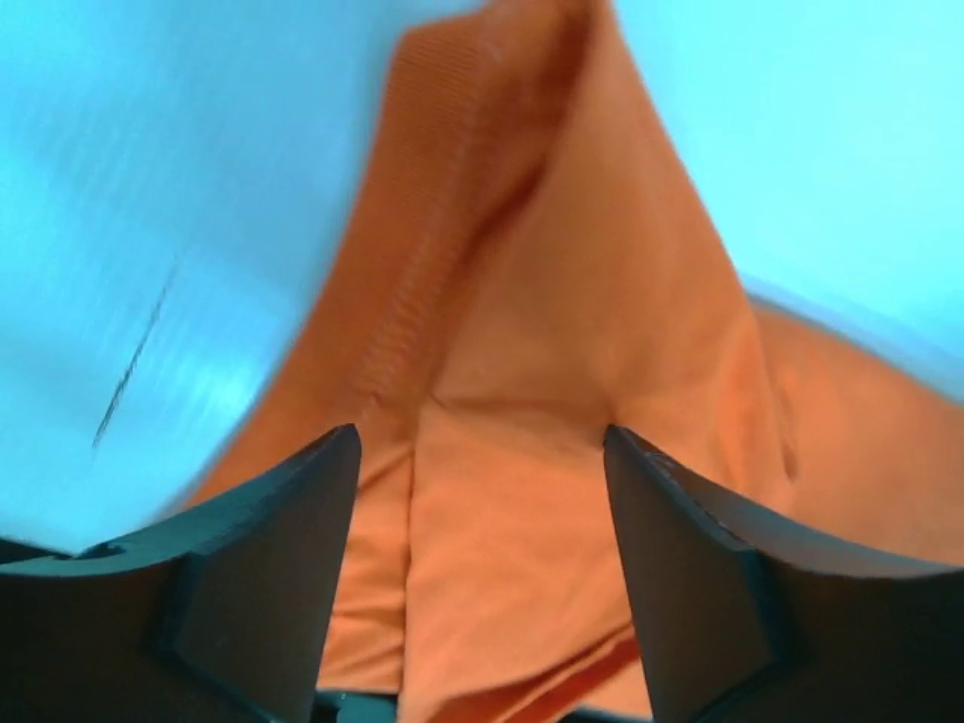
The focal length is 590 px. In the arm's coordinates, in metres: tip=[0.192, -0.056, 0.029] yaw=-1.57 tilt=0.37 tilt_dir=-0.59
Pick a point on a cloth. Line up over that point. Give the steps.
Cloth: at (533, 292)
Going straight down, the gripper lands at: (470, 410)
Error right in the image ≈ 0.016 m
Error up in the image ≈ 0.034 m
Image right, in the arm's axes = (cos(yaw), sin(yaw)) = (cos(-1.57), sin(-1.57)) = (0.001, -1.000)
Image up, in the arm's axes = (-sin(yaw), cos(yaw)) = (1.000, 0.001)
Move = error right * image right + error up * image up = 0.016 * (0.001, -1.000) + 0.034 * (1.000, 0.001) = (0.034, -0.016) m
New position = tip + move = (0.192, -0.056) + (0.034, -0.016) = (0.226, -0.072) m
Distance to move = sqrt(0.034^2 + (-0.016)^2) = 0.038 m
Lined up before moving (within 0.02 m)? 0.038 >= 0.02, so no
